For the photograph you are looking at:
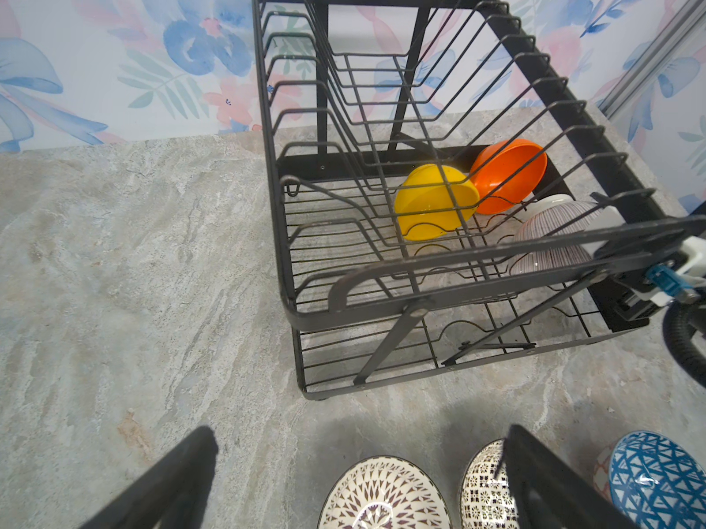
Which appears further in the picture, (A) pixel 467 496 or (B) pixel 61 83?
(B) pixel 61 83

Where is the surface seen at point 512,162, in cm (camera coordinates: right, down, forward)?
(22.6, -13.4, 41.5)

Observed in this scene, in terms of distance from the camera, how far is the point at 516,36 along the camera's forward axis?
237mm

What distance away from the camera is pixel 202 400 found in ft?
1.04

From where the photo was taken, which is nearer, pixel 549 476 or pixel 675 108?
pixel 549 476

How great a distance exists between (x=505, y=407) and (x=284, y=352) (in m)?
0.27

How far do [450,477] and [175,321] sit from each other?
0.35 metres

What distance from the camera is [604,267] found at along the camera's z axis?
17.2 cm

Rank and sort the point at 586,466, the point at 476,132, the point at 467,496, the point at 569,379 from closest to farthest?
the point at 467,496 < the point at 586,466 < the point at 569,379 < the point at 476,132

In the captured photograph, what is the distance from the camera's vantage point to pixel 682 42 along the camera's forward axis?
0.55 m

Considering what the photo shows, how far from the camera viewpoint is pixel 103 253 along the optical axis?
380mm

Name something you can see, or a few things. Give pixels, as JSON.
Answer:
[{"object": "pink-striped bowl", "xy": [560, 257]}]

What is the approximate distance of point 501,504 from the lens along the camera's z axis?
26.4cm

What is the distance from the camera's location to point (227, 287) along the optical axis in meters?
0.38

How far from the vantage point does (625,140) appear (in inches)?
26.30

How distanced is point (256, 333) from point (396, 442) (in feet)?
0.65

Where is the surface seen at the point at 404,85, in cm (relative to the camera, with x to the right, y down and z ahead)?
(5.8, -18.7, 33.4)

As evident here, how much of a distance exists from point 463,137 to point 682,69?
44.5 cm
